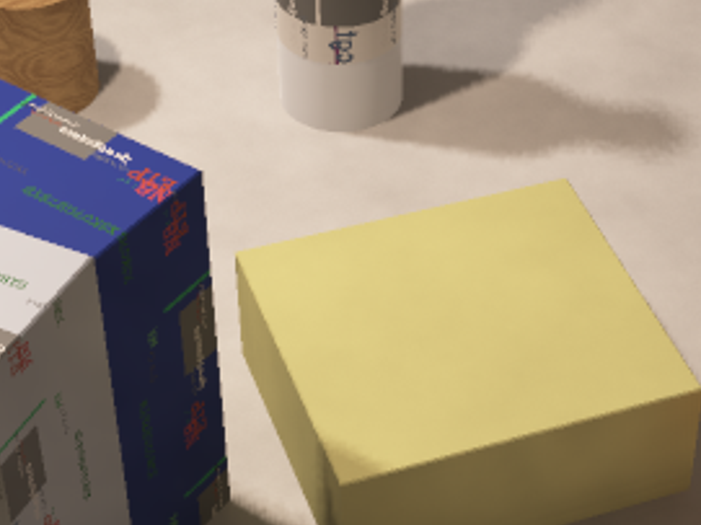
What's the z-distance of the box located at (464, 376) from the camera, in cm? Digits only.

78

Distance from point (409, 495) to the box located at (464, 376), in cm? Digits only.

5

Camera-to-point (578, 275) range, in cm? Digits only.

83

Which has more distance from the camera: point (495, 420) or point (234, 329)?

point (234, 329)

